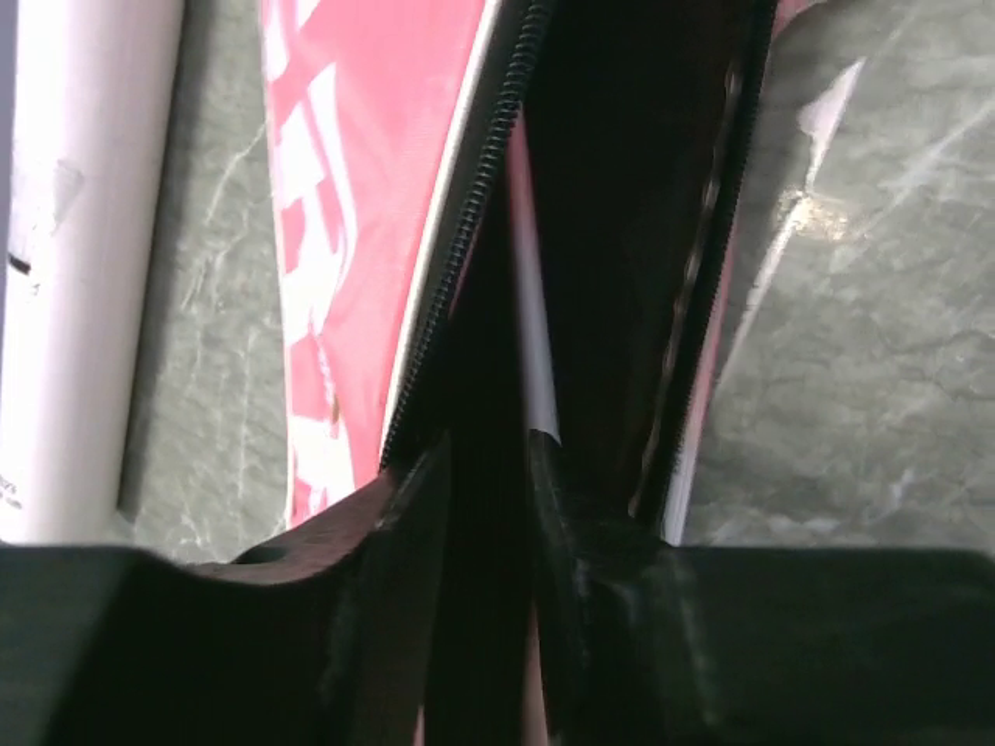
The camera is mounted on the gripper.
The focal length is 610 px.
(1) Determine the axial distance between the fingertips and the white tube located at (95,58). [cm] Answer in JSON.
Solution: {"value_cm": 21.1}
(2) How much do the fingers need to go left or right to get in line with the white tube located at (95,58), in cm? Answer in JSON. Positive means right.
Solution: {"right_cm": -19.1}
